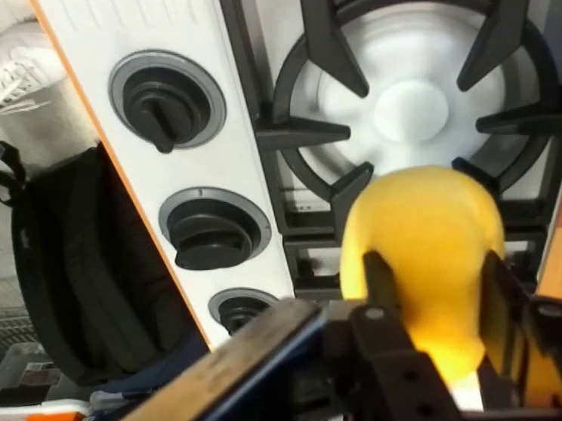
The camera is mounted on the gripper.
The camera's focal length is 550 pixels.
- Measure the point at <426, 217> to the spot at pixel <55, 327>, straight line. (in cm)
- around 92.3 cm
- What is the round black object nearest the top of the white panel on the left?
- It is a control knob.
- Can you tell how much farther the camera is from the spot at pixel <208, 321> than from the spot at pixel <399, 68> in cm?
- around 15.6 cm
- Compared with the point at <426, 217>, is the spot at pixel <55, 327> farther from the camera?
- yep
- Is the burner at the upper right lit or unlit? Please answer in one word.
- Unlit
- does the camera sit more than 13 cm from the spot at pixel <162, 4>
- yep
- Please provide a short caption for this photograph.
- A gripper holds a yellow object above a stovetop.
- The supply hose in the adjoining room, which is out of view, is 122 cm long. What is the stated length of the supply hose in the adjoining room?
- The supply hose is stated to be 122 cm long.
